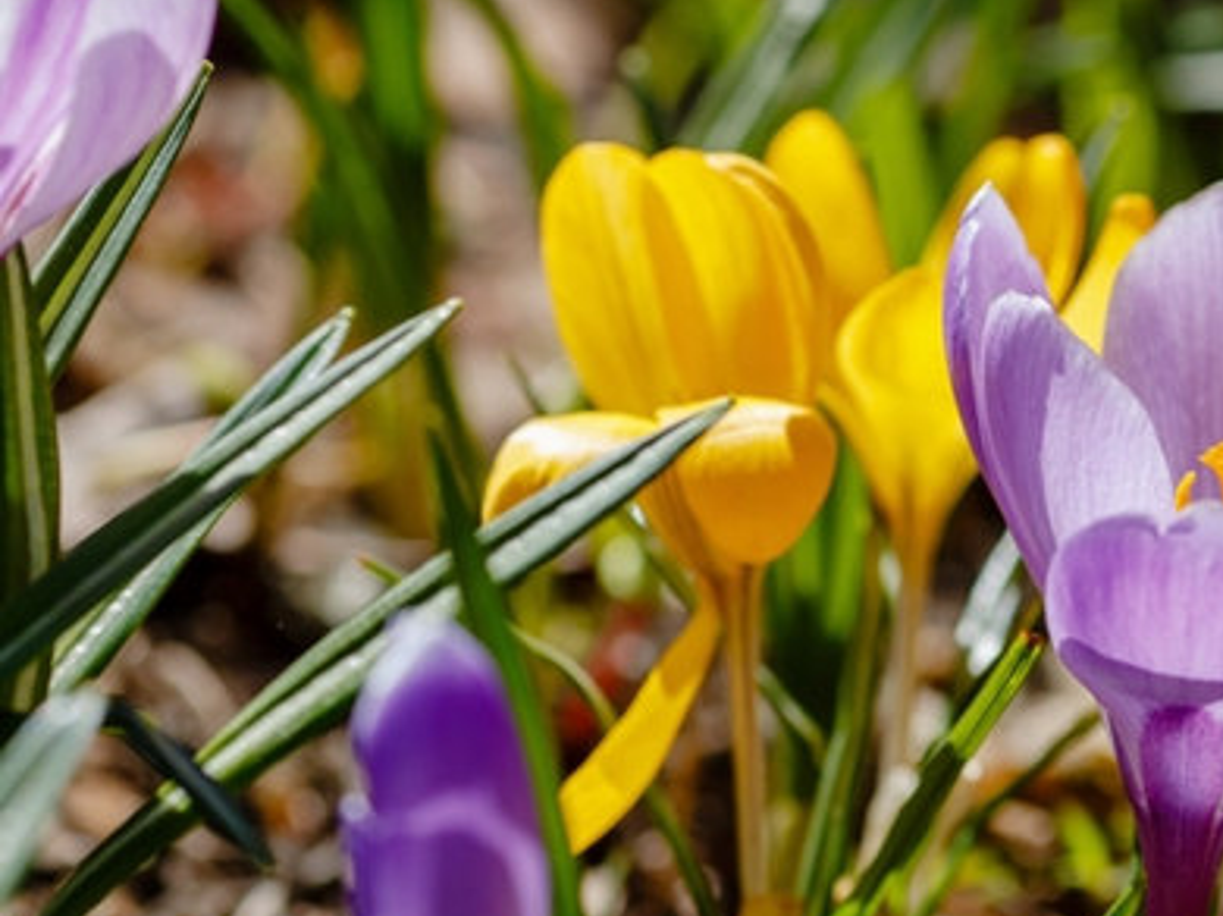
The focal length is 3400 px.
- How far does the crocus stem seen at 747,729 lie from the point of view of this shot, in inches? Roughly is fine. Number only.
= 13
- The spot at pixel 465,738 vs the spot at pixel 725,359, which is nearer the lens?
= spot at pixel 465,738
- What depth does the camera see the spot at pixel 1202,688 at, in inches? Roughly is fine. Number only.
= 11
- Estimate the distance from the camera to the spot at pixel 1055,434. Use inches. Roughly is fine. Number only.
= 11
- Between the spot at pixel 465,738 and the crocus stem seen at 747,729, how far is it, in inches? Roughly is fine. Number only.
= 4
